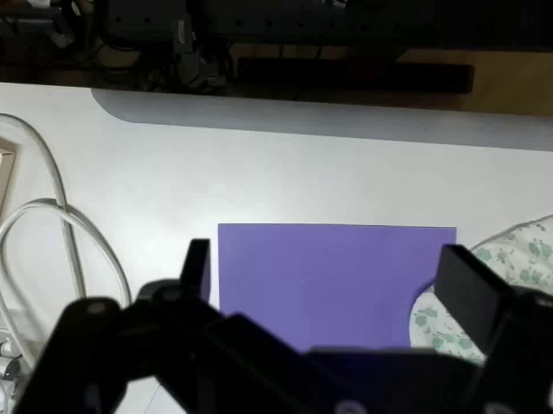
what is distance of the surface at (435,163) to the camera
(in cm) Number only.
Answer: 45.7
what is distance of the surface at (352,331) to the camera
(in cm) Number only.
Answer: 48.6
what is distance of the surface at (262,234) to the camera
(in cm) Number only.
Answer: 47.6
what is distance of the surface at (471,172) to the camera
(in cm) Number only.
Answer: 45.7
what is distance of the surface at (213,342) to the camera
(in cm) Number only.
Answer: 8.8
